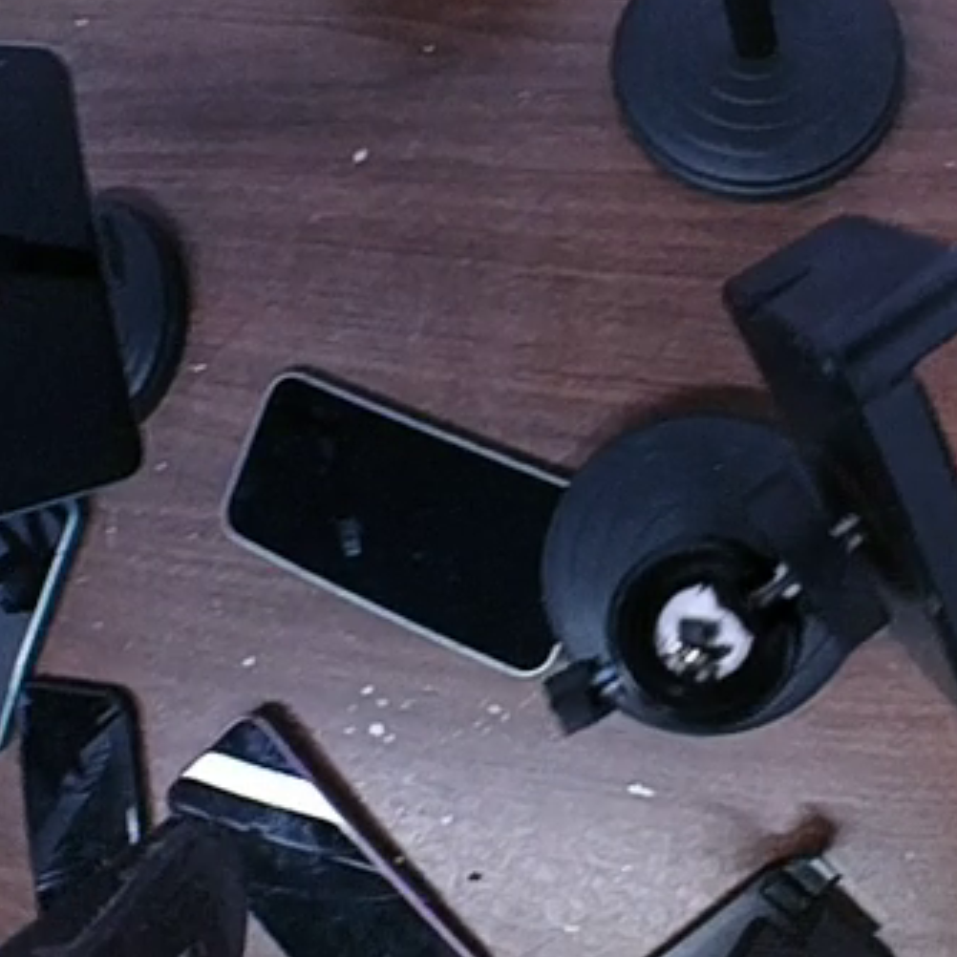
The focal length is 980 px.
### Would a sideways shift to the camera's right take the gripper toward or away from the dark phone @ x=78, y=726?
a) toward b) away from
b

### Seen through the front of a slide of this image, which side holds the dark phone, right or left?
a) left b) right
a

